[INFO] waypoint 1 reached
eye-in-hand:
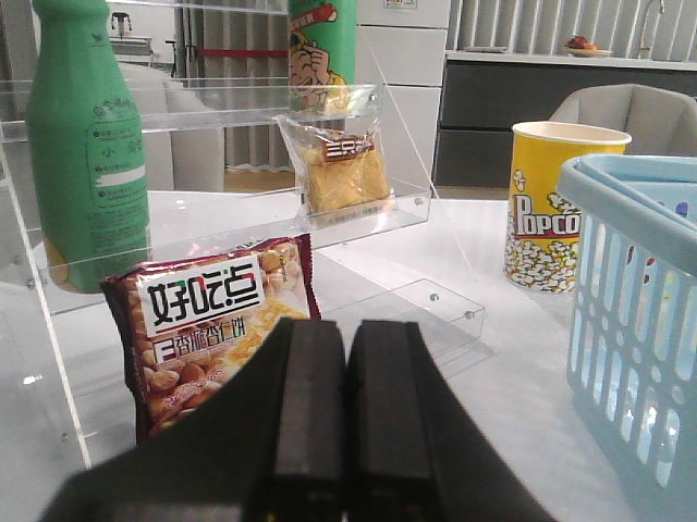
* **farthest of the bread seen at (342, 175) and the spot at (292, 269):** bread seen at (342, 175)
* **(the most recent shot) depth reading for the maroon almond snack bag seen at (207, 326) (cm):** 33.9
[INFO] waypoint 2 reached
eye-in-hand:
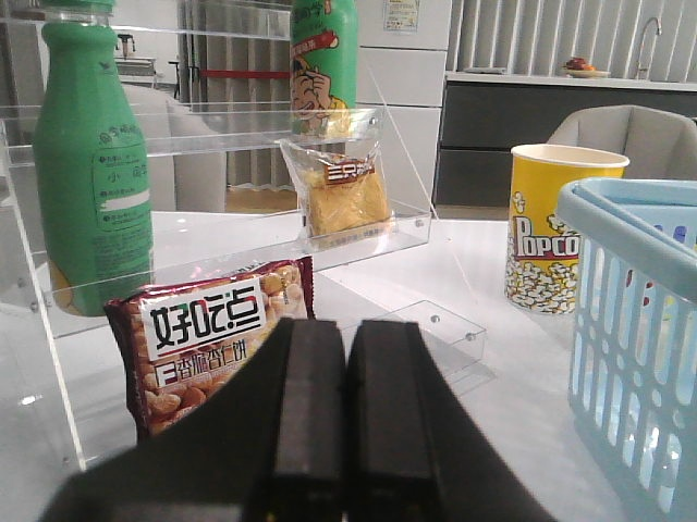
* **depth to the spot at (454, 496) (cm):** 6.7
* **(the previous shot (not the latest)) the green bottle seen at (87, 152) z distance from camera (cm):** 31.8
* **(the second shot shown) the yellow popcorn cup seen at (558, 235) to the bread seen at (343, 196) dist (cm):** 24.8
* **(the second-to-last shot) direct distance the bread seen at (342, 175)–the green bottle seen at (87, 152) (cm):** 21.9
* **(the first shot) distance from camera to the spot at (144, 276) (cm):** 32.0
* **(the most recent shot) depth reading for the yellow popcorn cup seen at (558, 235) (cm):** 57.4
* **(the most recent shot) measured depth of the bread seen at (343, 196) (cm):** 48.4
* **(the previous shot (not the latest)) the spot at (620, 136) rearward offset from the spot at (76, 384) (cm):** 15.9
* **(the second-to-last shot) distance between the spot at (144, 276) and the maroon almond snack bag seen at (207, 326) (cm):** 5.0
